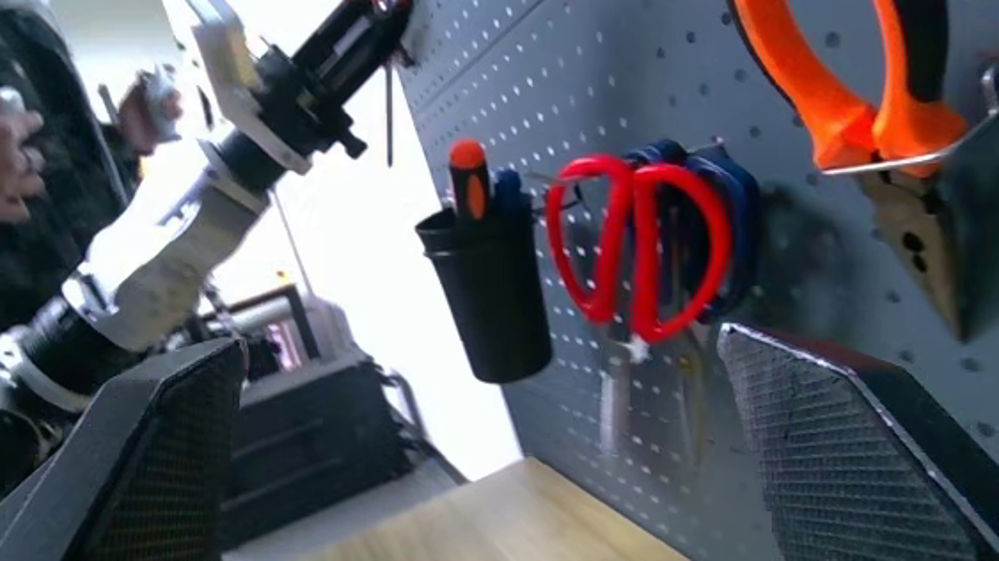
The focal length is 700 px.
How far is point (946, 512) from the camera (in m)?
0.061
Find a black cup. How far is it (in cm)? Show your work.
Position in the image: (485, 260)
Edge pixels: (451, 307), (536, 273)
Size in pixels = √((536 − 451)² + (307 − 273)²) = 92 px
True size ≈ 6.1 cm
Distance from the camera = focal length × true size ÷ size in pixels = 700 × 6.1 ÷ 92 = 46.4 cm
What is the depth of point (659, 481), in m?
0.503
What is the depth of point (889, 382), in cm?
7.3
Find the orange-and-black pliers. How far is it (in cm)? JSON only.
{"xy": [863, 126], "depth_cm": 20.8}
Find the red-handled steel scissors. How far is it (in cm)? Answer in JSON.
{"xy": [634, 183], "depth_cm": 30.2}
